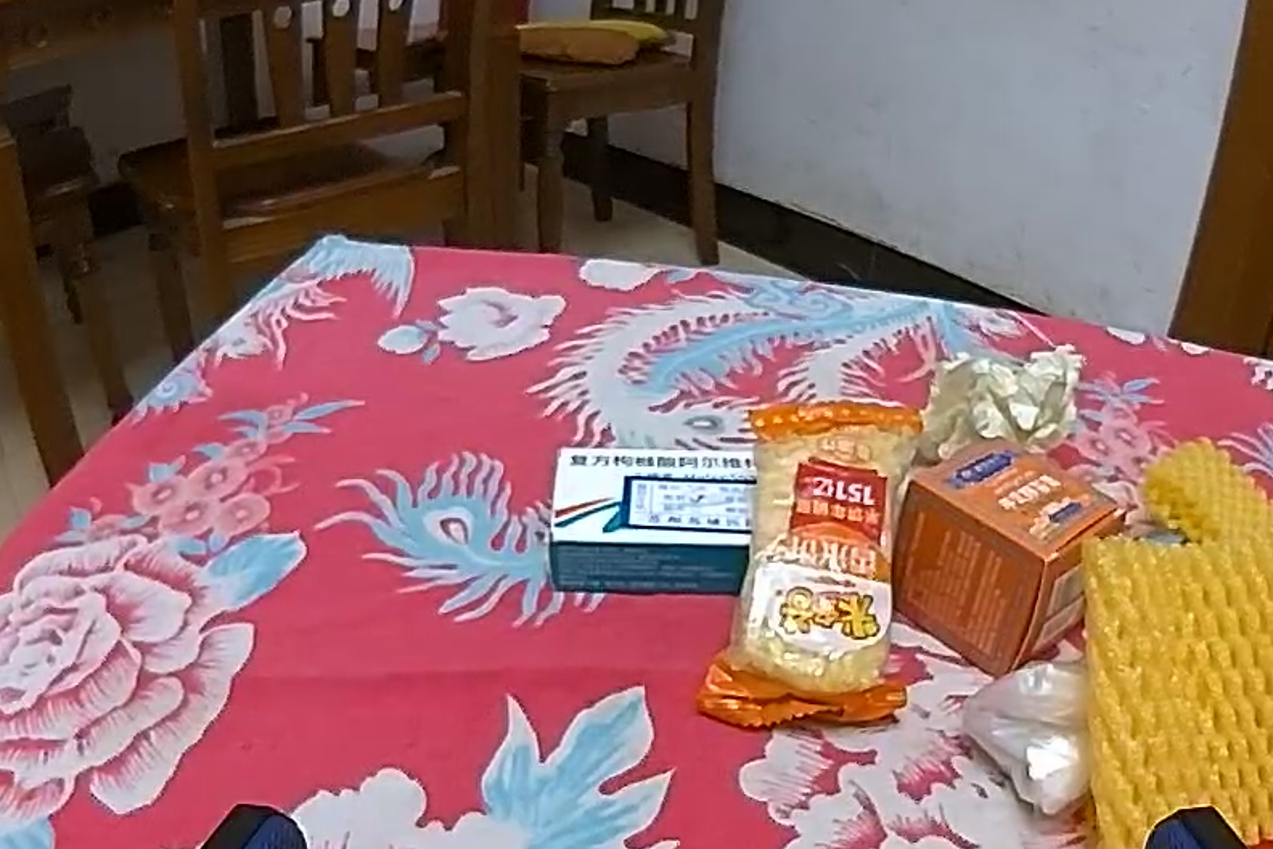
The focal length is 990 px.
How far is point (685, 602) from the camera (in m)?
0.290
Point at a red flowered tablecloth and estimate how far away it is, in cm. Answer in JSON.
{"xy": [373, 684], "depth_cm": 25.1}
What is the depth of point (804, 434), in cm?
28.3
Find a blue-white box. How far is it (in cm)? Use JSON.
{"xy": [646, 523], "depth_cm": 28.7}
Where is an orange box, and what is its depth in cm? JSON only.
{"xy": [1000, 563], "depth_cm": 25.6}
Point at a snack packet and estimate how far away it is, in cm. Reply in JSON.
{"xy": [815, 579], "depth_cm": 25.5}
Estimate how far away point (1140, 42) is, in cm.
125.9
